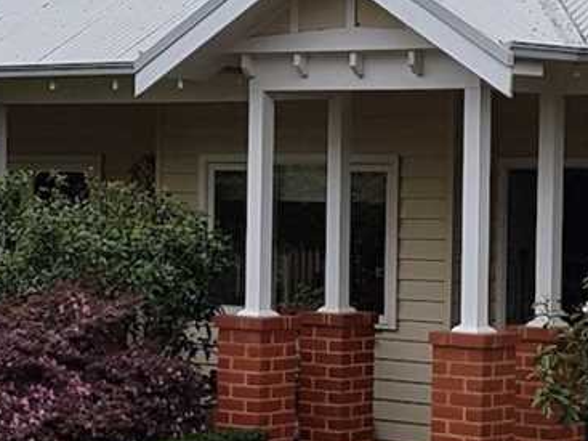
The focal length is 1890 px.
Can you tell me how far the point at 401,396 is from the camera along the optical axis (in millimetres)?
15771

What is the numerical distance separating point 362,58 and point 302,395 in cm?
300

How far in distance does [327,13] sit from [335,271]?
2.29m

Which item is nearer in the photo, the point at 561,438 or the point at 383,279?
the point at 561,438

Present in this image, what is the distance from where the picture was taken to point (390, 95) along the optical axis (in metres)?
16.2

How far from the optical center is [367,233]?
54.1 ft

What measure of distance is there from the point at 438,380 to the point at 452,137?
3117 millimetres

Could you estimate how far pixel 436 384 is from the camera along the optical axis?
13.3 metres

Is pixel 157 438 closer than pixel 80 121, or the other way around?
pixel 157 438

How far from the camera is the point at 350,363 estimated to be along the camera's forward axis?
14825mm

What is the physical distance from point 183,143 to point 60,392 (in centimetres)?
491

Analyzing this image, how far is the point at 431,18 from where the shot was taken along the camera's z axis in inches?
497

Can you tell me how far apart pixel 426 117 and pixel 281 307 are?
209 centimetres

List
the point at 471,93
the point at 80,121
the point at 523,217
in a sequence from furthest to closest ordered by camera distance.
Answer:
1. the point at 80,121
2. the point at 523,217
3. the point at 471,93

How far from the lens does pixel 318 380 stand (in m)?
14.9

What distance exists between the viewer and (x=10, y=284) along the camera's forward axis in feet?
49.4

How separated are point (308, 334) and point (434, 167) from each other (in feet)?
6.60

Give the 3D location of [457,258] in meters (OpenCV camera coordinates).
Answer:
(1.37, 0.32, 15.79)

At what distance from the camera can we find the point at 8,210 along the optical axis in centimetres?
1610

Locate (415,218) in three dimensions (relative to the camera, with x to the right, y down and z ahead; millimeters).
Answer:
(1037, -14, 16039)

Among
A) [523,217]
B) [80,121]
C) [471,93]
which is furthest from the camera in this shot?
[80,121]

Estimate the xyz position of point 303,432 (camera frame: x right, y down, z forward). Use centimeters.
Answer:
(8, 168, 1499)
